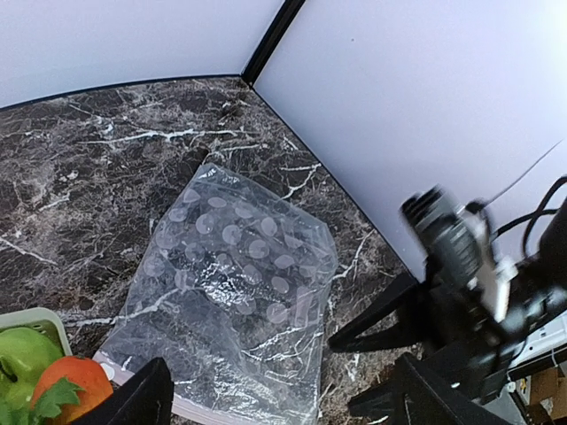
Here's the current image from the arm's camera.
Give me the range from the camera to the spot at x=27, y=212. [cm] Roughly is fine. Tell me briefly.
28 centimetres or so.

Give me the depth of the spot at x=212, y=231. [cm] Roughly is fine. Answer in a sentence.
The camera is 40 centimetres from the spot at x=212, y=231.

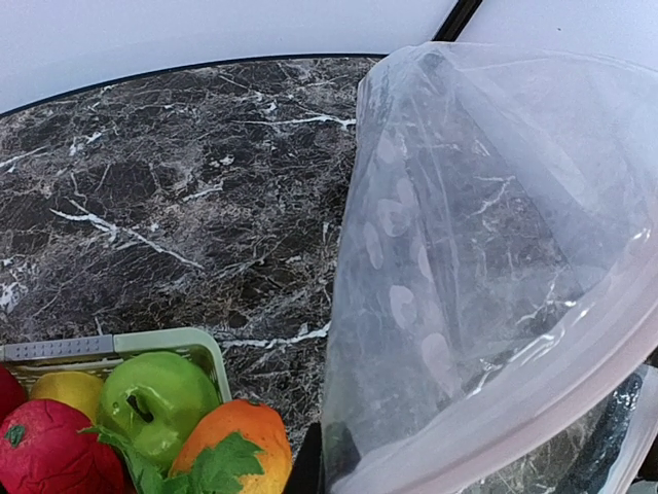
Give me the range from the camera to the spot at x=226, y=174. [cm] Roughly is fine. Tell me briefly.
35 centimetres or so.

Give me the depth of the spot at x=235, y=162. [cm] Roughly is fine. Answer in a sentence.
The camera is 36 centimetres from the spot at x=235, y=162.

